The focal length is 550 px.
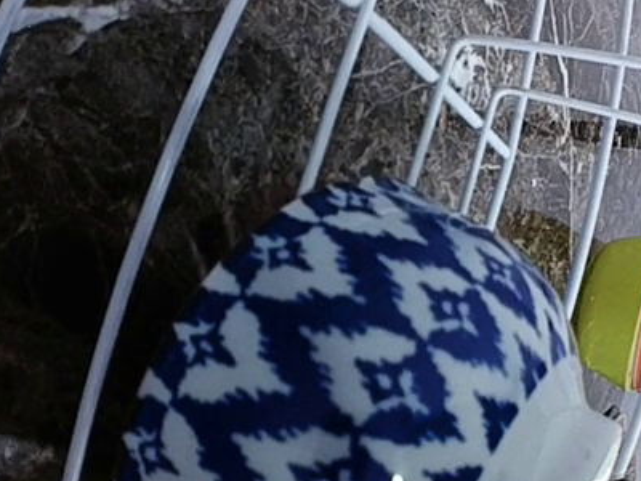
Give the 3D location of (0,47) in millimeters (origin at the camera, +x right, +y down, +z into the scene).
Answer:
(-53, -31, 76)

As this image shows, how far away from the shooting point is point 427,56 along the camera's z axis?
0.532ft

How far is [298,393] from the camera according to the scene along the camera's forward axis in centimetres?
6.9

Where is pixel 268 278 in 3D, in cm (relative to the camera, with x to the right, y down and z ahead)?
(-0.7, 0.5, 7.8)

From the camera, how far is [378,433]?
2.60 inches

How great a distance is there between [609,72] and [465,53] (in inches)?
8.35

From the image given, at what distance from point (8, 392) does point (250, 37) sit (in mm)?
86

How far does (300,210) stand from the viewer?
8.7cm

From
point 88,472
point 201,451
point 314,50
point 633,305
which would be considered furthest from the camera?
point 633,305

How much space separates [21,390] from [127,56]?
64 mm

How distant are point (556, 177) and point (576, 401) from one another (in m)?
0.212

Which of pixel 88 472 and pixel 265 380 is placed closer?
pixel 265 380

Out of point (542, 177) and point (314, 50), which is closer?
point (314, 50)

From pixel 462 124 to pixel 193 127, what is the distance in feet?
0.361

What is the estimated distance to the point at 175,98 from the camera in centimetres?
10.3

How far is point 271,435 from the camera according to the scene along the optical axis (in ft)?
0.223

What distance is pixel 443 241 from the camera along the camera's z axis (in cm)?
8.5

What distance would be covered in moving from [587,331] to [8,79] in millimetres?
339

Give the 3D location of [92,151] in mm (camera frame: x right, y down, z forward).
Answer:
(-41, -16, 93)

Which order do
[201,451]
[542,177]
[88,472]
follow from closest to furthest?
1. [201,451]
2. [88,472]
3. [542,177]

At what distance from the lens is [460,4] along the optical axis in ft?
0.560

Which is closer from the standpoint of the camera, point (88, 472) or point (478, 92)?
point (88, 472)

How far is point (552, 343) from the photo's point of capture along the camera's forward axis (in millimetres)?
85
